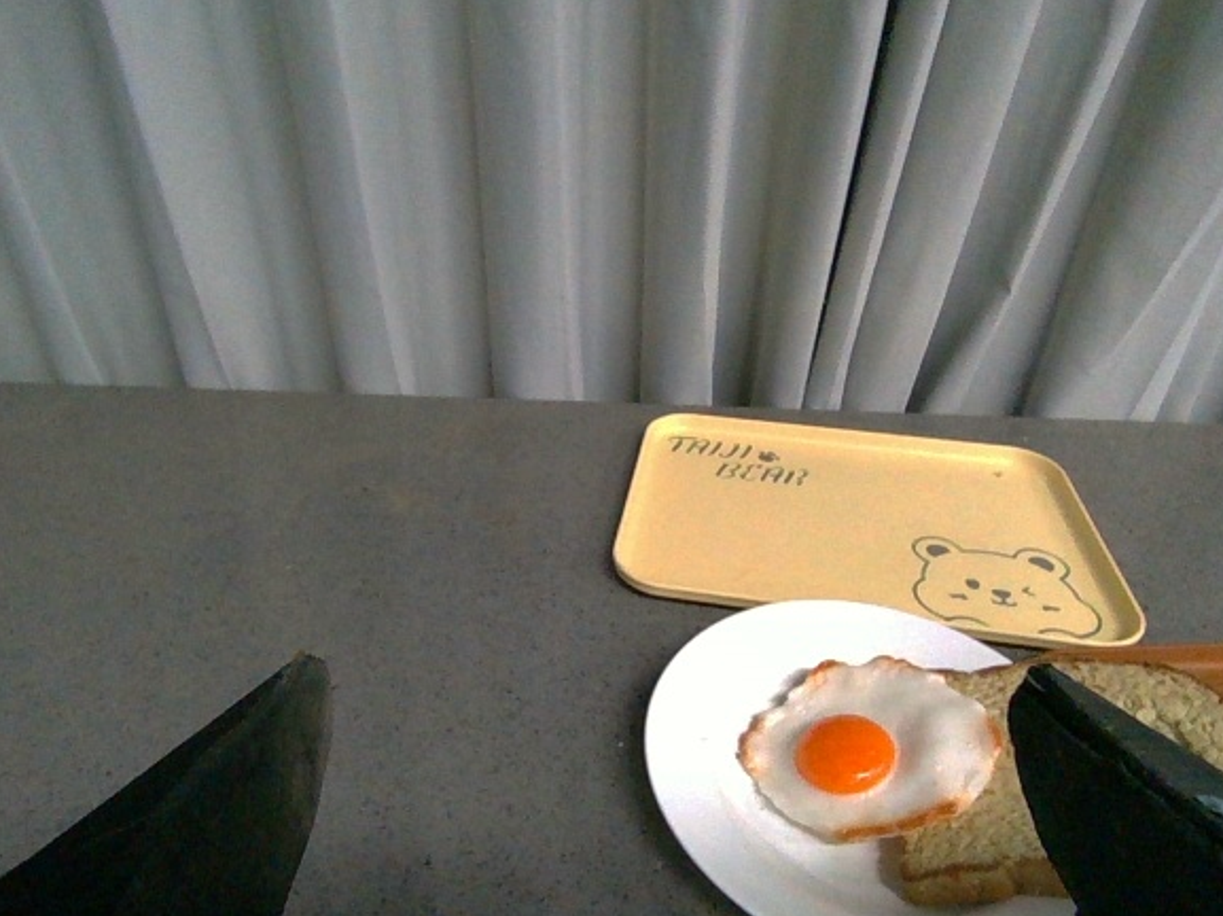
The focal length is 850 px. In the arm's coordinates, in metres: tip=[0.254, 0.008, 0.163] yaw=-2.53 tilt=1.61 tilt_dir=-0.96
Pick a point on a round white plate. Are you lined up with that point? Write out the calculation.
Round white plate: at (730, 815)
Going straight down, the gripper lands: below the image
Error right in the image ≈ 0.061 m
Error up in the image ≈ 0.182 m
Image right, in the arm's axes = (cos(yaw), sin(yaw)) = (cos(-2.53), sin(-2.53)) = (-0.819, -0.574)
Image up, in the arm's axes = (-sin(yaw), cos(yaw)) = (0.574, -0.819)
Move = error right * image right + error up * image up = 0.061 * (-0.819, -0.574) + 0.182 * (0.574, -0.819) = (0.055, -0.184) m
New position = tip + move = (0.254, 0.008) + (0.055, -0.184) = (0.309, -0.176) m
Length of the move = sqrt(0.055^2 + (-0.184)^2) = 0.192 m
Lined up (within 0.02 m)? 0.192 >= 0.02, so no
